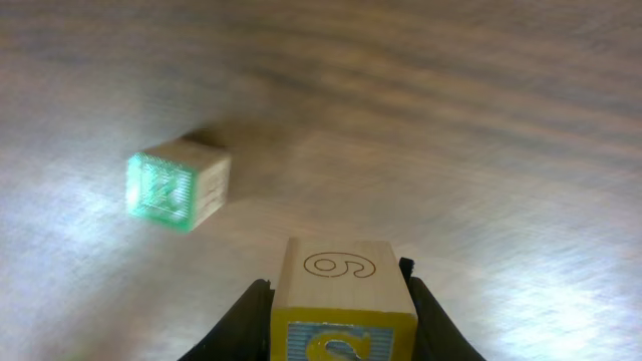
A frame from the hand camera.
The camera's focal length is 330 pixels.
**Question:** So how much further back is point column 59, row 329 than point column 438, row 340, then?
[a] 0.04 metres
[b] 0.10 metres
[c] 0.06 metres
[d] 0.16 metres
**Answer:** d

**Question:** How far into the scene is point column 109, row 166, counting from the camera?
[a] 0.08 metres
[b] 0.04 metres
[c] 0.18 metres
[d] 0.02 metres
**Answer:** c

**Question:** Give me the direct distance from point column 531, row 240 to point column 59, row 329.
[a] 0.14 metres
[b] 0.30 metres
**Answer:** b

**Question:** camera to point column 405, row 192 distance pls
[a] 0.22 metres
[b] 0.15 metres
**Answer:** b

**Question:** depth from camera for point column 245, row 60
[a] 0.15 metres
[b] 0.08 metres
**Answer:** a

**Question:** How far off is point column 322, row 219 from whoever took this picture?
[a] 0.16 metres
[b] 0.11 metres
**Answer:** a

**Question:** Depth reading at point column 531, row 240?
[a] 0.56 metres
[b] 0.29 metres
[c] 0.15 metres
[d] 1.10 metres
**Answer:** c

